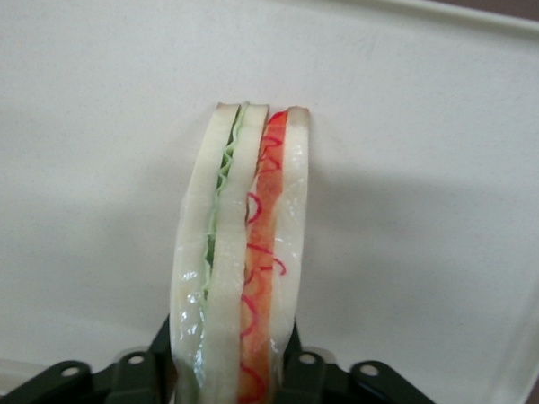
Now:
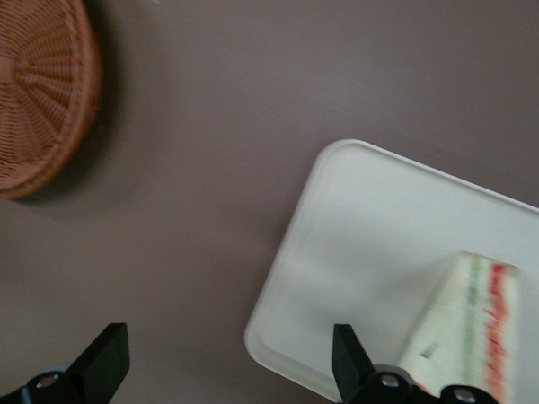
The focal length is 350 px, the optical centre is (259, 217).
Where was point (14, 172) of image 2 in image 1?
out of view
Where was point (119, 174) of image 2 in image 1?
out of view
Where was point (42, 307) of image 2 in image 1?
out of view
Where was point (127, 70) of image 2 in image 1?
out of view
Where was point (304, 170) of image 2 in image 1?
out of view
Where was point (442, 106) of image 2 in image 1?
out of view
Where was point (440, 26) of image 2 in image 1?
out of view
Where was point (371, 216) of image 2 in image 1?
[37, 82]
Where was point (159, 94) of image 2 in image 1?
out of view
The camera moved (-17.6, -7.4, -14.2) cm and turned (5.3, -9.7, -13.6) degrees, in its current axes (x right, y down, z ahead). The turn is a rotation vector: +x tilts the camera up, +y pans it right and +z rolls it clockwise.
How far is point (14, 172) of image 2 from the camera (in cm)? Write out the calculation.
Same point in image 1: out of view, so can't triangulate
Estimated depth ~ 41.3 cm
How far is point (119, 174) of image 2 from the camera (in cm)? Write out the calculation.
Same point in image 1: out of view, so can't triangulate
Estimated depth ~ 40.6 cm
